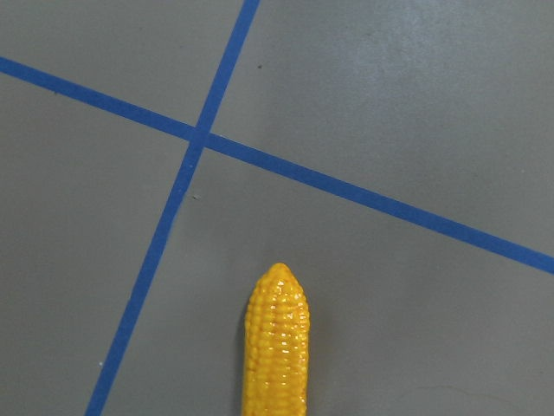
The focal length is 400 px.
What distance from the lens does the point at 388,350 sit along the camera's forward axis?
0.816 feet

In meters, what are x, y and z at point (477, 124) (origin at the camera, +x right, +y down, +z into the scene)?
(0.126, -0.052, 0.250)

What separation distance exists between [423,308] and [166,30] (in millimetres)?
243

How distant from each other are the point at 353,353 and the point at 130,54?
0.790 feet

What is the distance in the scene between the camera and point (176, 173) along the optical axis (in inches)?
10.20

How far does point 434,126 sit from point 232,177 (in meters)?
0.13

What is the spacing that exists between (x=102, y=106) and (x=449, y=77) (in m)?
0.23

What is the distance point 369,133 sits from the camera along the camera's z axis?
0.25m

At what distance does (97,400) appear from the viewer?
0.26m

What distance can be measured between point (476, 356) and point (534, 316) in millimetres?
43

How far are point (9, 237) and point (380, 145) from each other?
0.817 feet

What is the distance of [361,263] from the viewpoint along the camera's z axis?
0.25 meters

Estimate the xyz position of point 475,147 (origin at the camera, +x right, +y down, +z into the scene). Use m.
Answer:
(0.124, -0.037, 0.250)

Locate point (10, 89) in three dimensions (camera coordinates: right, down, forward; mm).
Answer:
(-179, -78, 267)

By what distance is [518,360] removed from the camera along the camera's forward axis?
245 mm

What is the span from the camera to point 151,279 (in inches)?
10.14

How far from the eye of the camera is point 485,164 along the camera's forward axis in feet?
0.82

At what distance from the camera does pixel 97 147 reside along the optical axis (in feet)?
0.86
